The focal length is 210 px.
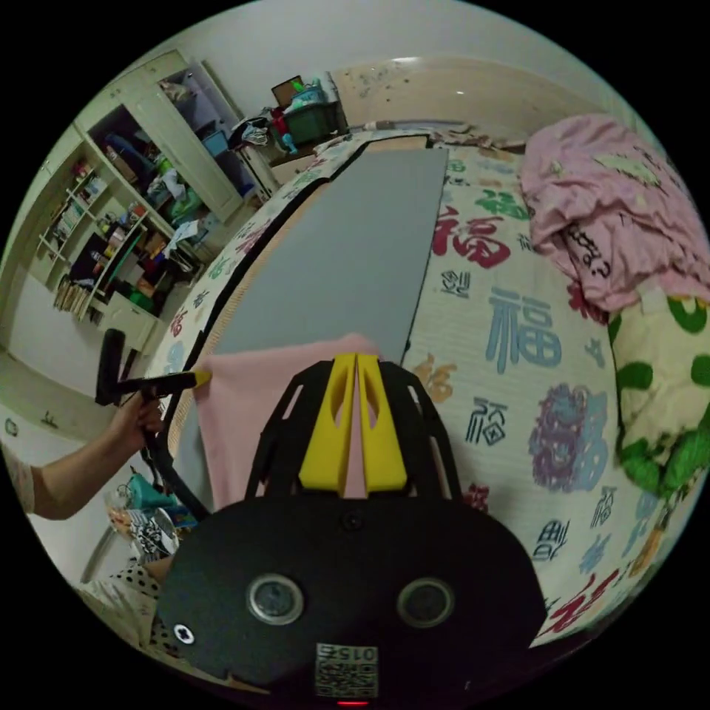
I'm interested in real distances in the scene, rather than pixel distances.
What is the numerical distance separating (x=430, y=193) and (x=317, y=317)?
45.2 cm

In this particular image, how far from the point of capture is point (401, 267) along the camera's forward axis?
34.6 centimetres

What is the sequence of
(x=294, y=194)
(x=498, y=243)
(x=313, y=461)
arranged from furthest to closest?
(x=294, y=194)
(x=498, y=243)
(x=313, y=461)

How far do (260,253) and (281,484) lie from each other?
623mm

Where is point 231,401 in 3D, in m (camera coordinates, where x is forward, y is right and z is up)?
(0.310, -0.207, -0.068)

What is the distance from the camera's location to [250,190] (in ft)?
6.206

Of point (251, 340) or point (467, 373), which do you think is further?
point (251, 340)

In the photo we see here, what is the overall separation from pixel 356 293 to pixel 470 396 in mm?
243

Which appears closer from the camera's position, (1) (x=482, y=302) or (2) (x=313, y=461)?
(2) (x=313, y=461)

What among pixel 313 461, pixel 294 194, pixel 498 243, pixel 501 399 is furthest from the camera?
pixel 294 194

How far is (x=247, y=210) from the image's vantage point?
1.963 m

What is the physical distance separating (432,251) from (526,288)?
184mm

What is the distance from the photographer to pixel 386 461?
64 mm

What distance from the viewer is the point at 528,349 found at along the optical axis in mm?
236

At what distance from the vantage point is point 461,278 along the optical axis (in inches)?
12.08

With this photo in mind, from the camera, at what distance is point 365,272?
0.363 metres

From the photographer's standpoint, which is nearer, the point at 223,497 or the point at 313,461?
the point at 313,461

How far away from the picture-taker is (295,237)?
1.589 ft

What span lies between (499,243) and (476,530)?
46.5cm

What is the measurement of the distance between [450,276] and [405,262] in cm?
8.4

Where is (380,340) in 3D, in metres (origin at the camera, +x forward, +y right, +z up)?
(0.304, 0.038, 0.031)

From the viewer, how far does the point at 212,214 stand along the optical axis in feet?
5.476

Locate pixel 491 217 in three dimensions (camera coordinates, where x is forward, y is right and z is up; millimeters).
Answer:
(342, 310, 323)
